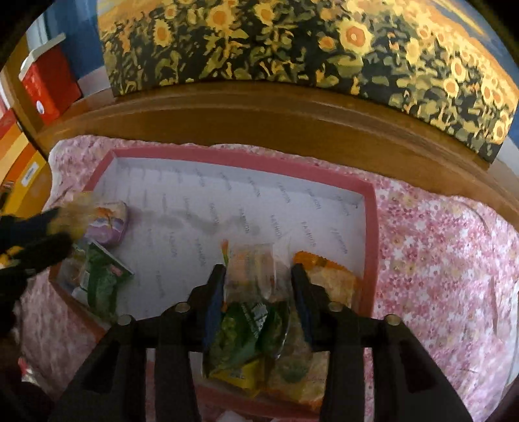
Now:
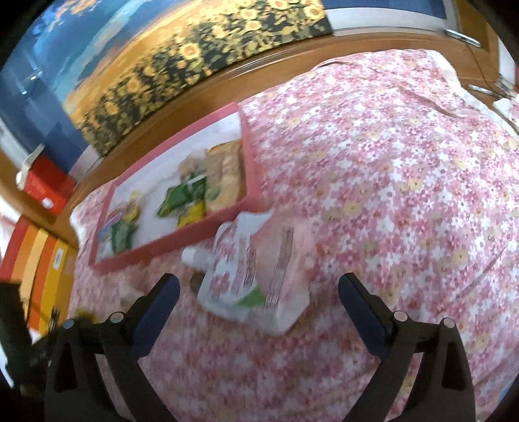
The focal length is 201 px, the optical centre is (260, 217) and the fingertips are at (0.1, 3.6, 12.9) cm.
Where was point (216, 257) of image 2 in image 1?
out of view
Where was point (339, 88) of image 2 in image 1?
[461, 246]
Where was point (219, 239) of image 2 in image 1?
out of view
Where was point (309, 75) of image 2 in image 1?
[455, 213]
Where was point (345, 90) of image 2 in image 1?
[463, 253]
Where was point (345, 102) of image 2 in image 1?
[459, 281]
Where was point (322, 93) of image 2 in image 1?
[448, 243]
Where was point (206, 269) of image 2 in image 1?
out of view
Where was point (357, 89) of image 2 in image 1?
[471, 260]
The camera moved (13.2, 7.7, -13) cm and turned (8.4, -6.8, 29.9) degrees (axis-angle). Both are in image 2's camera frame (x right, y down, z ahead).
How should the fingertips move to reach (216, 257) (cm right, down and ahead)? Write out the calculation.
In image 1: out of view, so can't triangulate
Estimated depth ≈ 13.7 cm
Right of the camera = (x - centre x) · depth / focal length = (216 - 260) · 13.7 / 201 = -3.0 cm
Down from the camera = (y - centre y) · depth / focal length = (257 - 217) · 13.7 / 201 = 2.7 cm
From the fingertips = (right, down, depth) - fingertips = (-3.0, 2.7, 13.7) - (0.1, 3.6, 12.9) = (-3.1, -0.9, 0.8) cm
Would the fingertips close on that exact spot? maybe
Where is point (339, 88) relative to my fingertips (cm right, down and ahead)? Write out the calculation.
In image 1: (461, 246)
Lens distortion: too large to triangulate
Estimated depth ≈ 20.2 cm
Right of the camera ≈ 10.0 cm
Down from the camera ≈ -16.4 cm
From the fingertips = (right, down, depth) - fingertips = (10.0, -16.4, 20.2) - (0.1, 3.6, 12.9) = (9.9, -20.0, 7.3) cm
Would the fingertips close on that exact spot? no
